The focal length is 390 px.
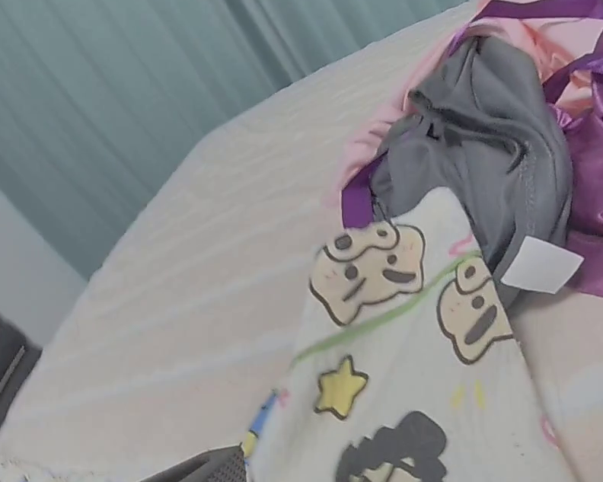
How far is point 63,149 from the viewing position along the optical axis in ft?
5.727

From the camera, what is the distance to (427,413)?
0.113 meters

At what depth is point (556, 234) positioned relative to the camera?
13.0cm

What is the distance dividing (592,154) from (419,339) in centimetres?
10.4

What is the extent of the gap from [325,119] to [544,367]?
51.3cm

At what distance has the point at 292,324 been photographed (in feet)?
0.809

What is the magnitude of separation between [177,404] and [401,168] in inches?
8.16

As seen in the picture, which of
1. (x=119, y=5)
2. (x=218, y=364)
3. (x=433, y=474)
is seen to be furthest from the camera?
(x=119, y=5)

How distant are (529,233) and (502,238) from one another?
0.035 ft

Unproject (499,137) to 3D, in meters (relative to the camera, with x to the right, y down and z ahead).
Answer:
(0.088, -0.049, 0.160)

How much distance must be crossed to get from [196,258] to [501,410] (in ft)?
1.255

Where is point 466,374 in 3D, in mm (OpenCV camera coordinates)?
(50, 42, 112)

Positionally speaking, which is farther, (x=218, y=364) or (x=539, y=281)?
(x=218, y=364)

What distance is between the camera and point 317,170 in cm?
42.3

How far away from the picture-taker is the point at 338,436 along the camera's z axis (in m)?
0.131

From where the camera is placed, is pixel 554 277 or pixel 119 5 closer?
pixel 554 277

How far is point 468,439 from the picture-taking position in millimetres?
100

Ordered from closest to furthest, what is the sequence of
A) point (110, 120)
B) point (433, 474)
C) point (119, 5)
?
point (433, 474), point (119, 5), point (110, 120)

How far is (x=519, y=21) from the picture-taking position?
0.184 m

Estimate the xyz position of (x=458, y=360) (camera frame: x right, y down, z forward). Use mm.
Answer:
(49, 39, 116)

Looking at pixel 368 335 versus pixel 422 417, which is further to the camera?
pixel 368 335

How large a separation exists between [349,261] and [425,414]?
0.216 feet

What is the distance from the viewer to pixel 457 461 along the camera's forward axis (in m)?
0.099
